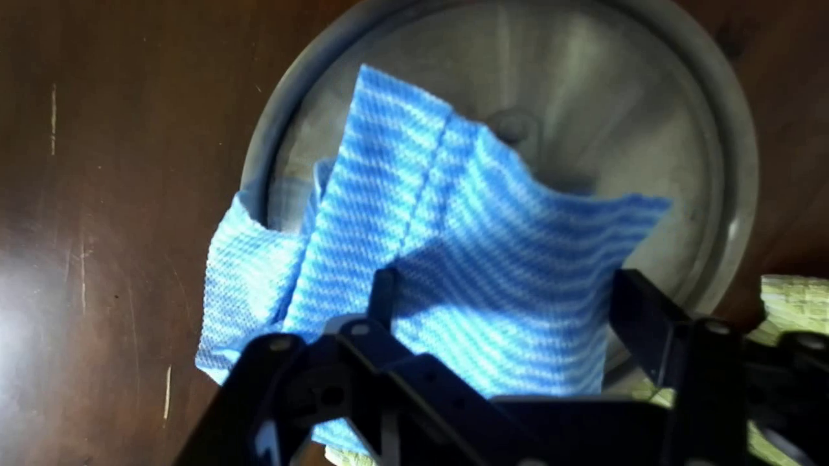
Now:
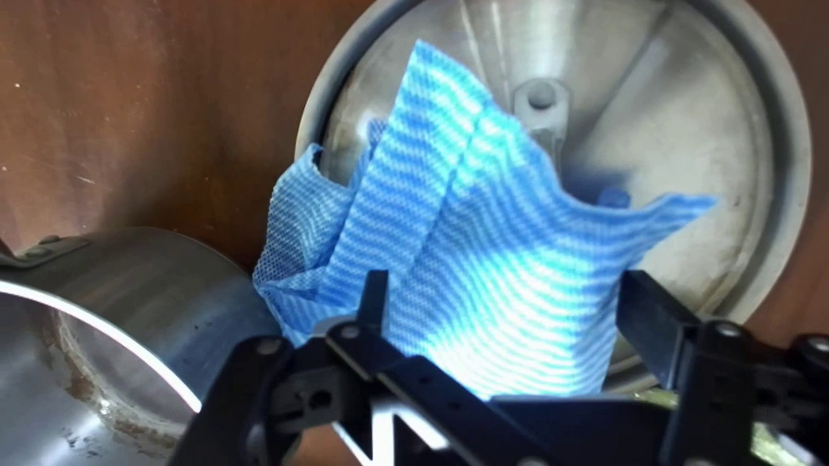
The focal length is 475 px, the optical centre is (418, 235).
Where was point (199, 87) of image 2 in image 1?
out of view
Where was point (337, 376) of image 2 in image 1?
on the gripper
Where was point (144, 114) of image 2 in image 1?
out of view
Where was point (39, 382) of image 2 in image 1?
hidden
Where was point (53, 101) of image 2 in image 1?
out of view
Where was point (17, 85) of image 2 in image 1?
out of view
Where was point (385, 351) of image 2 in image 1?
on the gripper
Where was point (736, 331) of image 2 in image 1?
on the gripper
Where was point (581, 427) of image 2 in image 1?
on the gripper
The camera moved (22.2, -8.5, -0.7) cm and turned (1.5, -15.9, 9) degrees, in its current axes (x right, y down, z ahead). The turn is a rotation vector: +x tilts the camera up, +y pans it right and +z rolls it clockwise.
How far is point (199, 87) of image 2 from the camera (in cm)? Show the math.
Match in image 1: out of view, so can't triangulate
Estimated depth ~ 20.4 cm
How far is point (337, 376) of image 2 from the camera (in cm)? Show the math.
Match in image 1: it moves with the camera, so can't triangulate
Estimated depth ~ 11.3 cm
